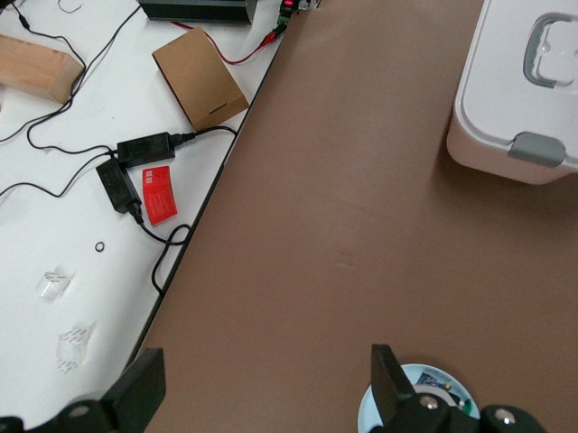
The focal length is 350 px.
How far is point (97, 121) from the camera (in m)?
0.701
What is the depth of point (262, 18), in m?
0.734
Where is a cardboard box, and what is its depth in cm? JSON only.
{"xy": [200, 80], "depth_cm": 64.4}
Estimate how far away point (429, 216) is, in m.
0.613
